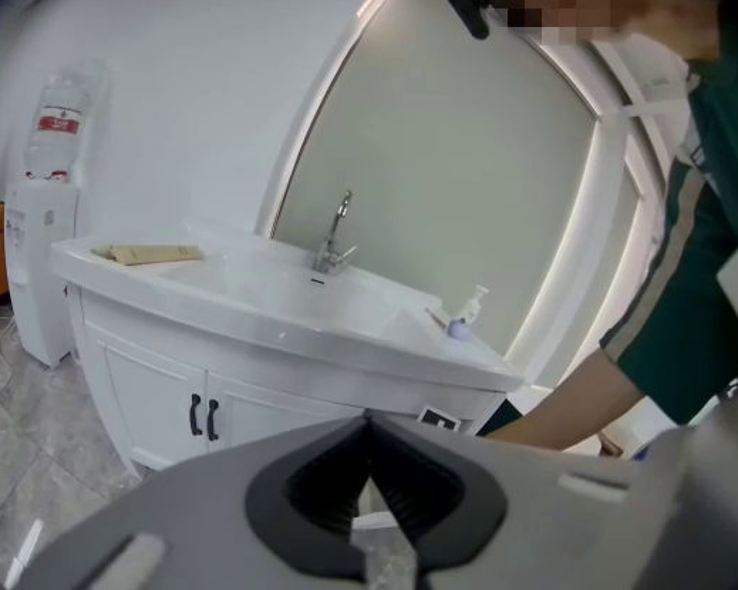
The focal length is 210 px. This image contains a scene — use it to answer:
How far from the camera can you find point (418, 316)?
2.293 feet

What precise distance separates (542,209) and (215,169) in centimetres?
156.0

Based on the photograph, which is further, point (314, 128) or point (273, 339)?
point (314, 128)

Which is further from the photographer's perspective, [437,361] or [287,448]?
[437,361]

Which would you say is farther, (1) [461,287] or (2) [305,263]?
(1) [461,287]

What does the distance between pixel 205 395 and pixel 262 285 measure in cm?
36.7

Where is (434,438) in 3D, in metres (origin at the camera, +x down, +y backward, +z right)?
(0.056, -0.071, 0.026)

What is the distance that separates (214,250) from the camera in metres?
0.518

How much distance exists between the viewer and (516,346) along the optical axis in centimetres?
123.5

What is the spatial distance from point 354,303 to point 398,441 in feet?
2.043

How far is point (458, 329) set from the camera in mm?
593

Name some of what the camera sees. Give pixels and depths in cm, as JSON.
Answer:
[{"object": "soap bottle", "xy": [465, 312], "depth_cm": 58.7}]

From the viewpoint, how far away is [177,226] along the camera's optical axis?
0.592 meters

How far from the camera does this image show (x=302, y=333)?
0.283m

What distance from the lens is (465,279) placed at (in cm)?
104.6

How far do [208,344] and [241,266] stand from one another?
371 mm

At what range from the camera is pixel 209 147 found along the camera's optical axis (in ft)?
1.810

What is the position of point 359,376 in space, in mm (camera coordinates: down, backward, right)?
(136, -343, -16)
